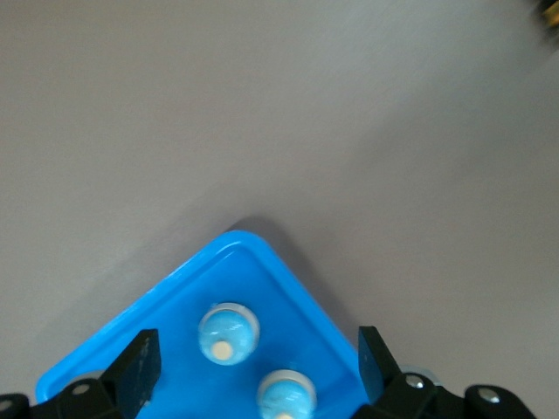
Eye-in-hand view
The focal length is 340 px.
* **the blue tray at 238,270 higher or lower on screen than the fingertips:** higher
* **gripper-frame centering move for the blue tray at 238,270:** left by 1 inch, down by 1 inch
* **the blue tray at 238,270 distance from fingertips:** 8 inches
